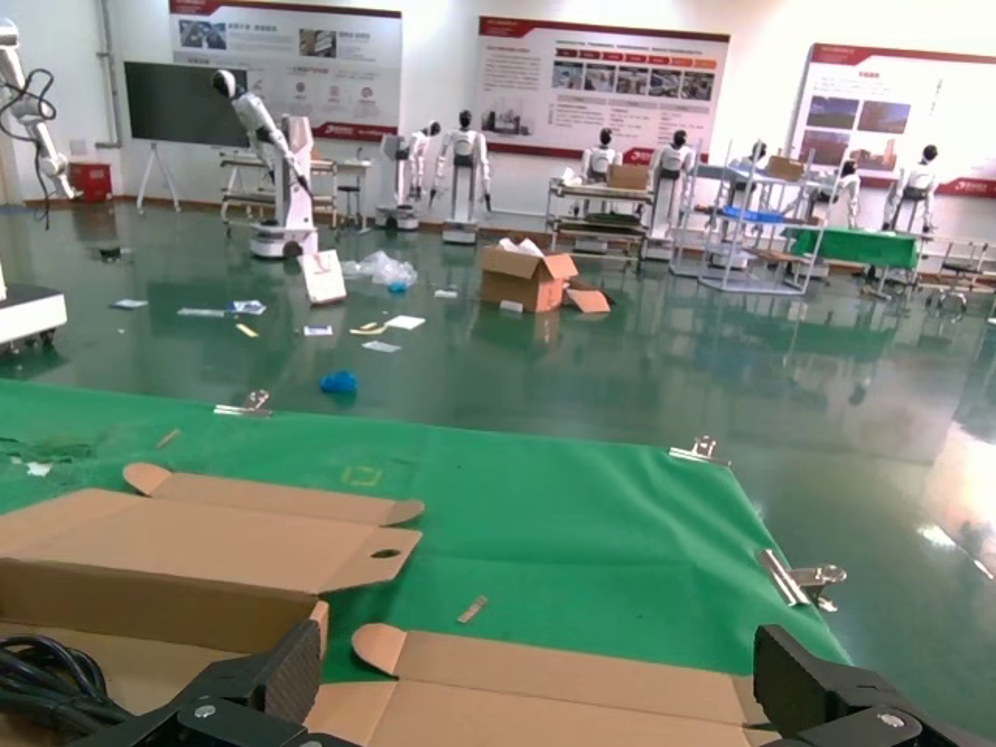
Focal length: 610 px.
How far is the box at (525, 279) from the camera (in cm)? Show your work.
Actual span ≈ 61.9 cm
Endpoints: (482, 275), (564, 284)
Apparent span = √((564 − 482)² + (284 − 275)²) = 82 px
Distance = focal length × actual span ÷ apparent span = 610 × 61.9 ÷ 82 = 460.5 cm
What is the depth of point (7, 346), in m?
2.779
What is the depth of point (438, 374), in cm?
310.4
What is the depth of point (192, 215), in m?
7.232
